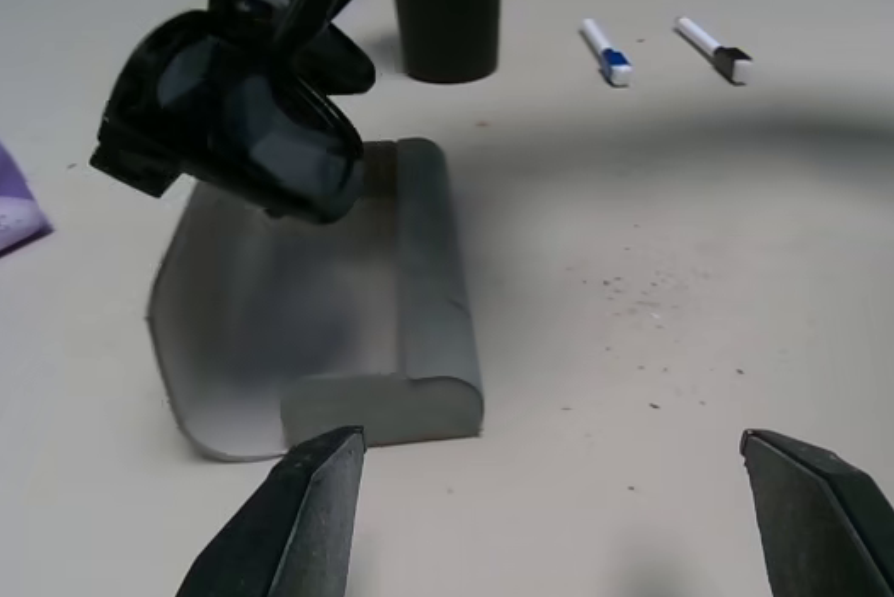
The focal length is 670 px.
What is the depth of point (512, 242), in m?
0.269
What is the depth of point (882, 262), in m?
0.250
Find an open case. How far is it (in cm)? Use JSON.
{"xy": [311, 329], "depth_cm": 23.0}
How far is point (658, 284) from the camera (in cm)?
24.5
